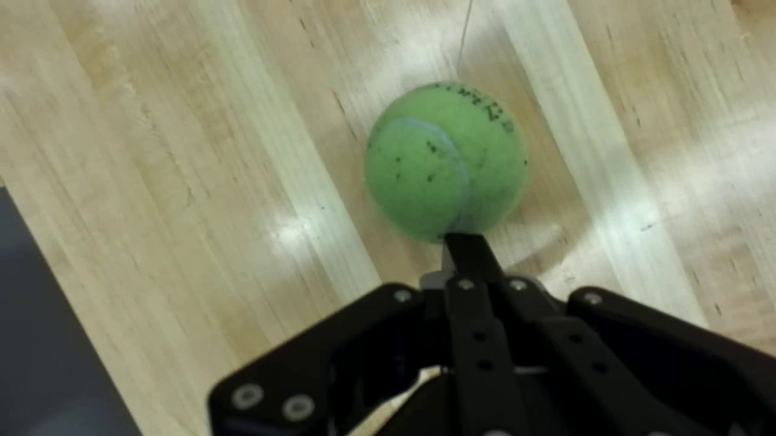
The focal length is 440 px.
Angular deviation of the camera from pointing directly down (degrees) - 19 deg
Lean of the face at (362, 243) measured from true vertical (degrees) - 90 deg
